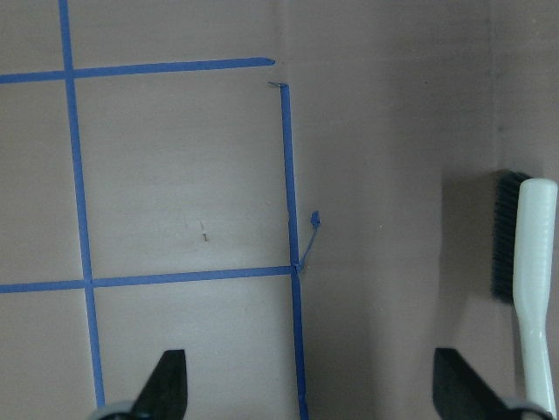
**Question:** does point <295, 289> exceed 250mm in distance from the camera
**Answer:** yes

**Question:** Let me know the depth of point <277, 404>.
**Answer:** approx. 486mm

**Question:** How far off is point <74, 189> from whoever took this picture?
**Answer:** approx. 463mm

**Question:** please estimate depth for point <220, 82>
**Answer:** approx. 458mm

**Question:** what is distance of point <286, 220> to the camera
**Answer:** approx. 470mm

